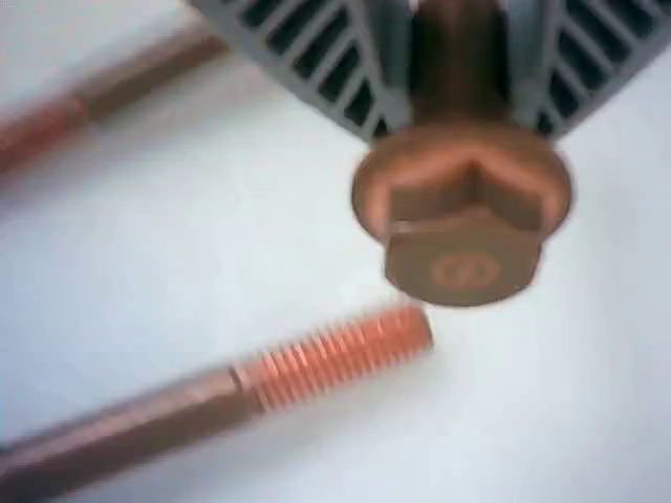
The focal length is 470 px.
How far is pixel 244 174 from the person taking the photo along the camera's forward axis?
0.169 m

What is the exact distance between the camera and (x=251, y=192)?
0.564 feet

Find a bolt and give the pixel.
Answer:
[461, 224]

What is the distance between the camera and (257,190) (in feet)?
0.563

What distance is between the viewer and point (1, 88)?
0.153 m
